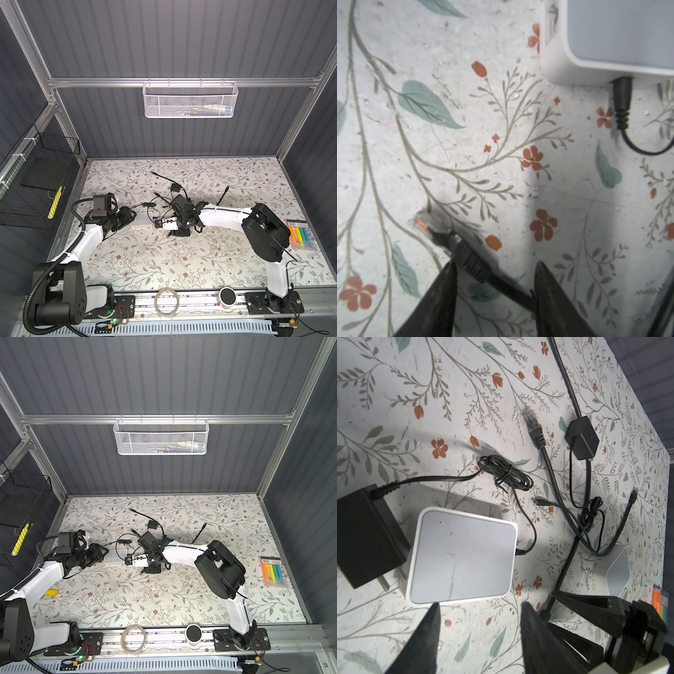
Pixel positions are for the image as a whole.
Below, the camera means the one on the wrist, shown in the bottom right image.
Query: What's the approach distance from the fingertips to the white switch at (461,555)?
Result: 6.2 centimeters
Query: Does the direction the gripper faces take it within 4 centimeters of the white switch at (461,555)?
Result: Yep
